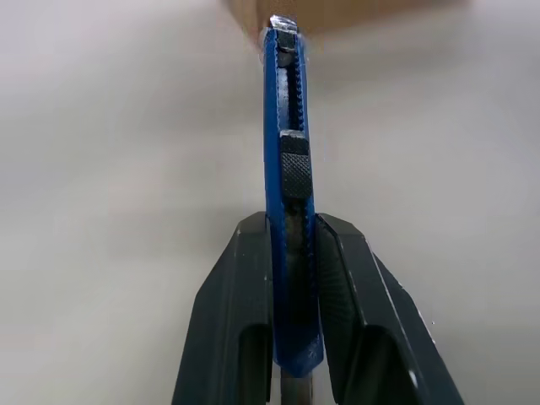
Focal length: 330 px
Give me the depth of the spot at (276, 200). Round it. Write numbers in words. Answer: Four inches
camera-to-spot at (299, 248) minus camera-to-spot at (253, 288)? Round it. Write numbers in words. Answer: One inch
How much is the distance from the spot at (273, 234) to the spot at (253, 288)? Round it. Write numbers in words. Answer: One inch
Please report the distance between the lens and the spot at (273, 234). Round it. Write numbers in words. Answer: Three inches
